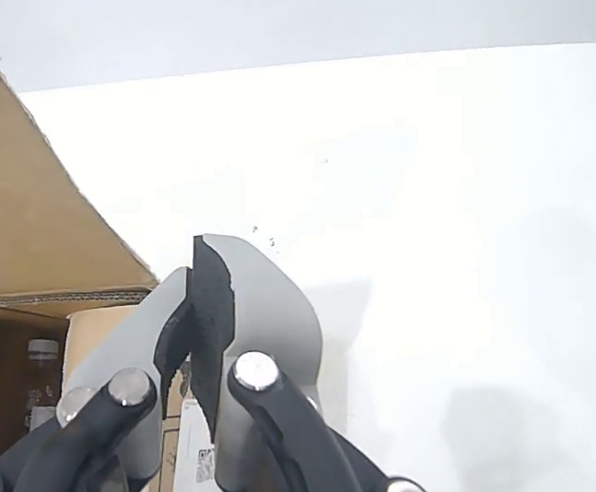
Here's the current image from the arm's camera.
Q: closer one? the spot at pixel (25, 191) / the spot at pixel (374, 256)
A) the spot at pixel (374, 256)
B) the spot at pixel (25, 191)
A: B
Q: closer one? the spot at pixel (543, 249) / the spot at pixel (47, 287)
A) the spot at pixel (543, 249)
B) the spot at pixel (47, 287)
A: B
Q: closer one? the spot at pixel (570, 170) / the spot at pixel (302, 410)
A) the spot at pixel (302, 410)
B) the spot at pixel (570, 170)
A: A
Q: Give me the direct distance from the spot at pixel (543, 249) to the spot at pixel (47, 287).
A) 586 mm
B) 289 mm
A: B
Q: Along the viewing direction, how far away is the spot at pixel (546, 325)?
A) 275 mm
B) 559 mm
A: A
